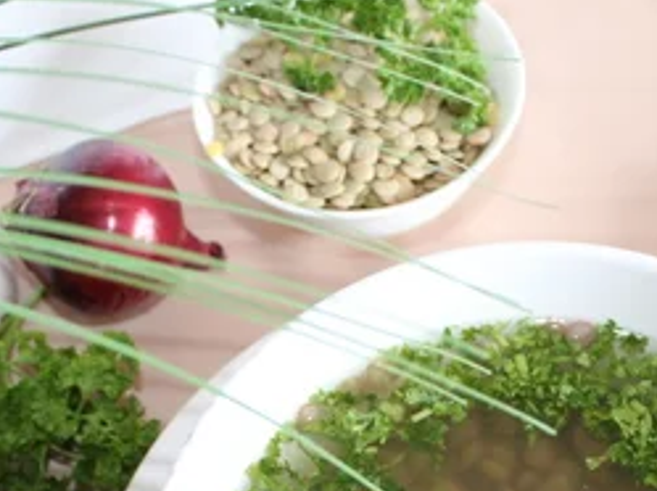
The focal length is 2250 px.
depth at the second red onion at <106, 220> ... 0.82 meters
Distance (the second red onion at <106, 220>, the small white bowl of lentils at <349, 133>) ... 0.09 meters
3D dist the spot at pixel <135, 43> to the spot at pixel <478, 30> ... 0.14 meters
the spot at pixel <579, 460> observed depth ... 0.76 meters
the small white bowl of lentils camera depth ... 0.82 meters
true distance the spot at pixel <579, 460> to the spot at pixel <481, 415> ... 0.04 meters
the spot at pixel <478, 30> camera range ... 0.83 meters
